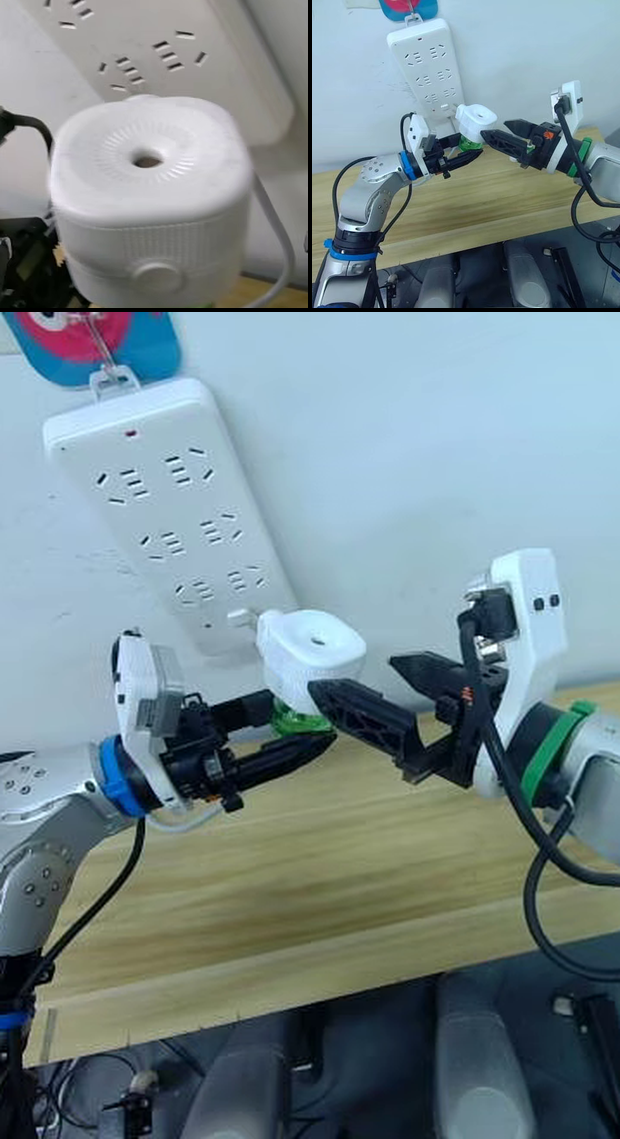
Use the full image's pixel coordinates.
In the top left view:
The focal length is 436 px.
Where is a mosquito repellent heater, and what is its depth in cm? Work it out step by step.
Position in the image: (150, 199)
Opposite edges: (54, 218), (254, 190)
Size in the image = sqrt((254 - 54)^2 + (218 - 190)^2) = 202 px
Actual size: about 5.0 cm
Distance = focal length * actual size / size in the image = 436 * 5.0 / 202 = 10.8 cm
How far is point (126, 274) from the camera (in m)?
0.113
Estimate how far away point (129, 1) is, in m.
0.183
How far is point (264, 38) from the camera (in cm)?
19.2
